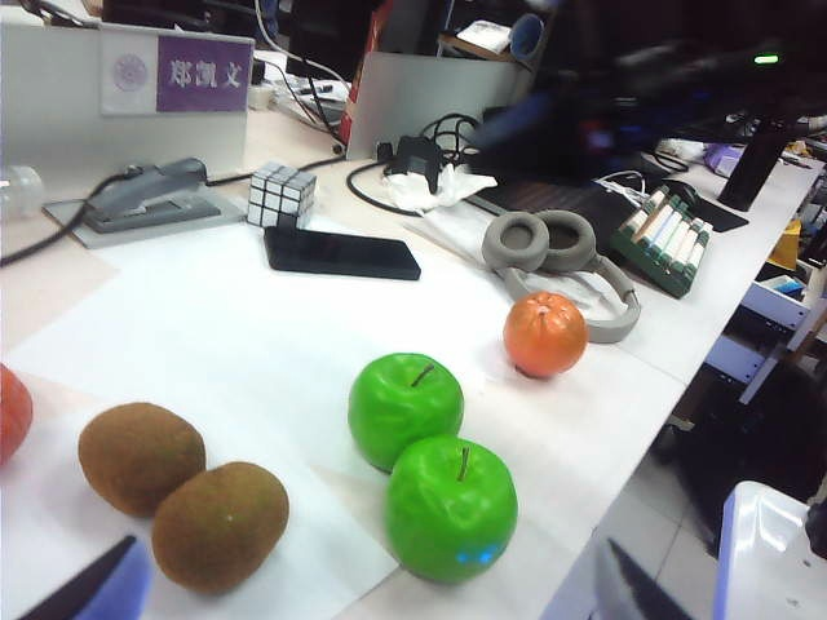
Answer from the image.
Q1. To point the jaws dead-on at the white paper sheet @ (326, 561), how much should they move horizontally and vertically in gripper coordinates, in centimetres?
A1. left 4.9 centimetres, down 21.2 centimetres

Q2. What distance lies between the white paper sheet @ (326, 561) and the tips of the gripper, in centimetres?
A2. 27.1 centimetres

